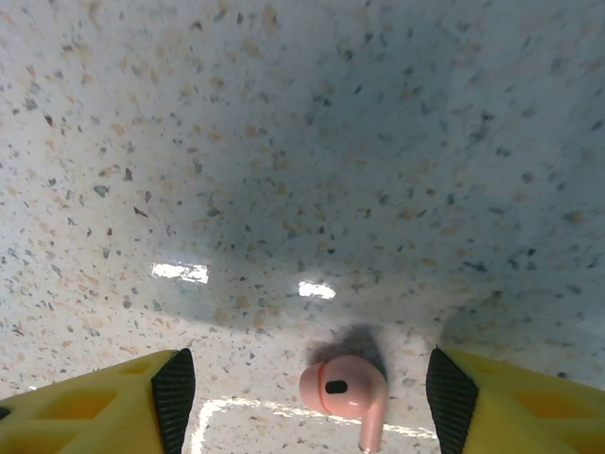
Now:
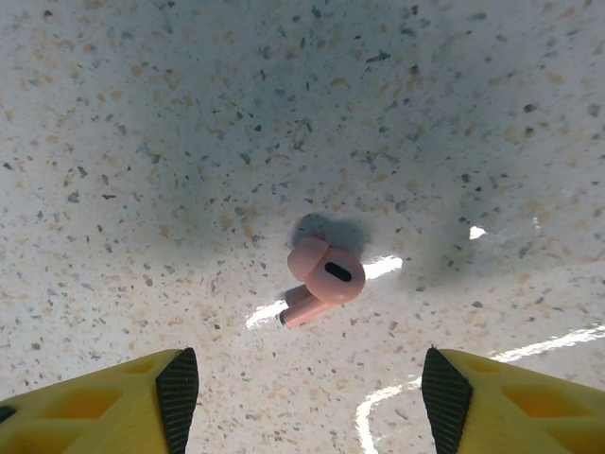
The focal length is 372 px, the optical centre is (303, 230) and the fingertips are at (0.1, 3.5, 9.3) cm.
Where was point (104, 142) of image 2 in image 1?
[171, 166]
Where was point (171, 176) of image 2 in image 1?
[217, 236]
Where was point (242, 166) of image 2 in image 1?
[292, 271]
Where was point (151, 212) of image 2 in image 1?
[174, 251]
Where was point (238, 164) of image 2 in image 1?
[291, 266]
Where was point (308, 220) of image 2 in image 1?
[321, 346]
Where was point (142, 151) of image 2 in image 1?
[204, 198]
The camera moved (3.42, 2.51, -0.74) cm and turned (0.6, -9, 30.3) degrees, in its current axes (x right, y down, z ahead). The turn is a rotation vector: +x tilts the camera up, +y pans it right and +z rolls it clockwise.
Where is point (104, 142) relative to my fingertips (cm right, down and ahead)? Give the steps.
In image 1: (171, 166)
Lens distortion: small
Without the rotation = (171, 166) rotated by (-0.6, 9, -30.3) degrees = (219, 230)
Shift in x = 219 - 104 = 115 px
Pixels from centre = 219 - 303 = -84 px
Depth = (focal length · move right - pixels from centre · move ahead) / shift = (372 · 3.42 - (-84) · (-0.74)) / 115 = (1272.24 - 62.16) / 115 = 1210.08 / 115 = 10.5 cm
Right of the camera = (x - centre x) · depth / focal length = (104 - 303) · 10.5 / 372 = -5.6 cm
Down from the camera = (y - centre y) · depth / focal length = (142 - 230) · 10.5 / 372 = -2.5 cm
From the fingertips = (right, down, depth) - fingertips = (-5.6, -2.5, 10.5) - (0.1, 3.5, 9.3) = (-5.7, -6.0, 1.2) cm
Between the fingers? no
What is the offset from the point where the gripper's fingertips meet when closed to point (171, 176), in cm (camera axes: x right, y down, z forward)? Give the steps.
In image 1: (217, 236)
Lens distortion: small
Without the rotation = (217, 236) rotated by (-0.6, 9, -30.3) degrees = (290, 266)
Shift in x = 290 - 171 = 119 px
Pixels from centre = 290 - 303 = -13 px
Depth = (focal length · move right - pixels from centre · move ahead) / shift = (372 · 3.42 - (-13) · (-0.74)) / 119 = (1272.24 - 9.62) / 119 = 1262.62 / 119 = 10.6 cm
Right of the camera = (x - centre x) · depth / focal length = (171 - 303) · 10.6 / 372 = -3.8 cm
Down from the camera = (y - centre y) · depth / focal length = (176 - 230) · 10.6 / 372 = -1.5 cm
From the fingertips = (right, down, depth) - fingertips = (-3.8, -1.5, 10.6) - (0.1, 3.5, 9.3) = (-3.9, -5.0, 1.3) cm
Between the fingers? no
